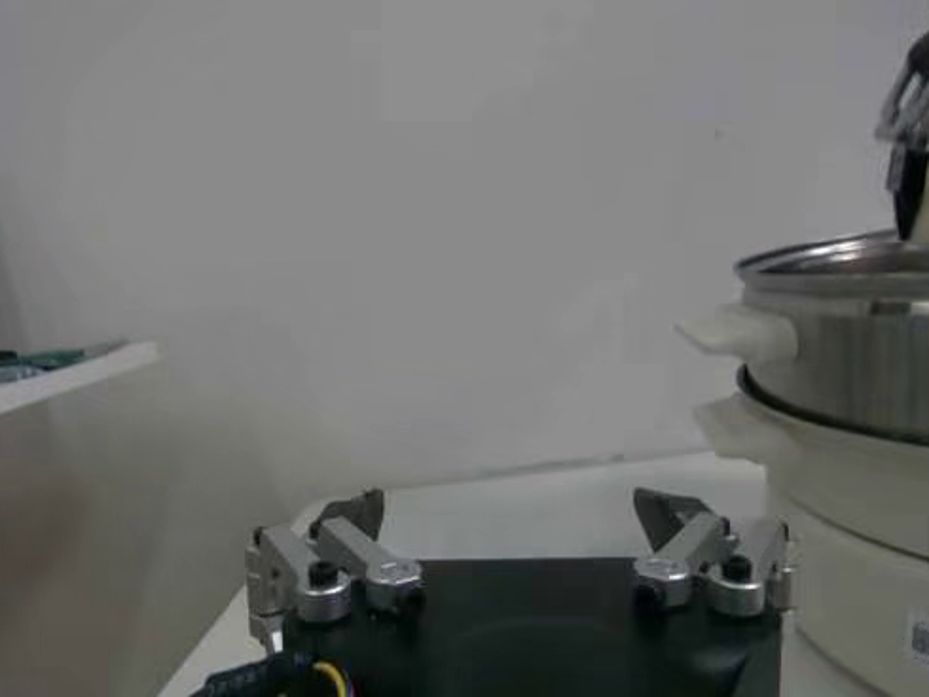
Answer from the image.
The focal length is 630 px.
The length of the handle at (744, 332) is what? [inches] 2.3 inches
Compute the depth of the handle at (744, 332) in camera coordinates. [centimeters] 32.2 centimeters
